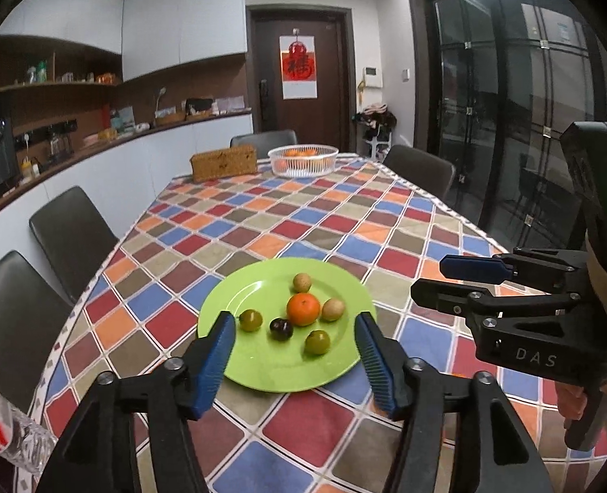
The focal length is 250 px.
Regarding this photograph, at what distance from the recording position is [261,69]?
6.081 ft

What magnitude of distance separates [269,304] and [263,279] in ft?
0.145

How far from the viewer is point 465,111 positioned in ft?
4.130

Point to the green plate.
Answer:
(257, 374)

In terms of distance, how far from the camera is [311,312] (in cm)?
28.1

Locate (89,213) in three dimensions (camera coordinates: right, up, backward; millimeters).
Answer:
(-915, 149, -764)

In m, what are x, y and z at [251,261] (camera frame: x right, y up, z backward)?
(-0.090, -0.025, -0.423)

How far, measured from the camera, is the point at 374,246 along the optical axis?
1.473 feet

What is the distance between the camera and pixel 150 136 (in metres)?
1.539

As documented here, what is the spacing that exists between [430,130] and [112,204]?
7.452 ft

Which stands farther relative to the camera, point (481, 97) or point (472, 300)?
point (481, 97)

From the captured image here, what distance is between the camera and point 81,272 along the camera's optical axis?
2.148ft

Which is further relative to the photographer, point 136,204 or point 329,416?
point 136,204

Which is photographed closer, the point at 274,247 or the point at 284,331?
the point at 284,331

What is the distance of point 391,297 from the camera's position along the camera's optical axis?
1.099 ft

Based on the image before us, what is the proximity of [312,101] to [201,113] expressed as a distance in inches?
41.88

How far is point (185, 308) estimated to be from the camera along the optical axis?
1.067ft

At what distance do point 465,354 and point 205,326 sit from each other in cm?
32.4
